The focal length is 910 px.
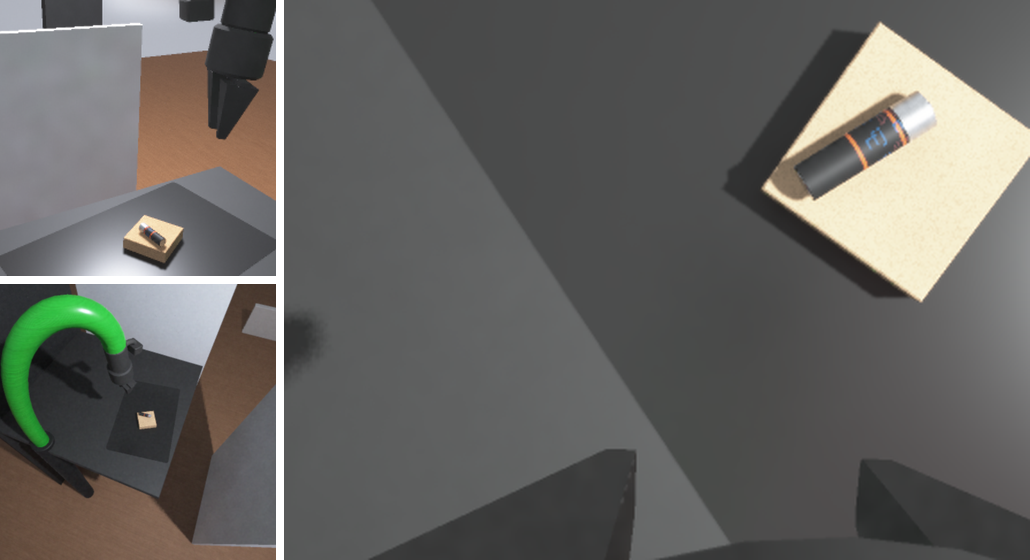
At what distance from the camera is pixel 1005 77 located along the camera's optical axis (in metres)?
0.340

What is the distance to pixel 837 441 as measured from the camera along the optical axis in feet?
1.161

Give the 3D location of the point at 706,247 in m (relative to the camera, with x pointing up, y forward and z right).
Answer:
(0.012, 0.355, 0.020)

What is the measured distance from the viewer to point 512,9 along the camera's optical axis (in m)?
0.357

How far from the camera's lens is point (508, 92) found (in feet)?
1.177

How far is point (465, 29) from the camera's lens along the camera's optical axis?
35.9cm

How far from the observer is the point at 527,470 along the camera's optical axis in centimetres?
36.7

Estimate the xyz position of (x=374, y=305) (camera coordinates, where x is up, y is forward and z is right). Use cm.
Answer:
(-1.0, 36.9, -11.3)

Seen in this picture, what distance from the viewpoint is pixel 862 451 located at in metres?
0.353

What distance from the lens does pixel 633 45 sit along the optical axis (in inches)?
13.91

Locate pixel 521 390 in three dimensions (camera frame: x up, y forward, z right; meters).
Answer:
(-0.045, 0.365, -0.054)

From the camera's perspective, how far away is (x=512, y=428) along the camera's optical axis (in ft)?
1.203
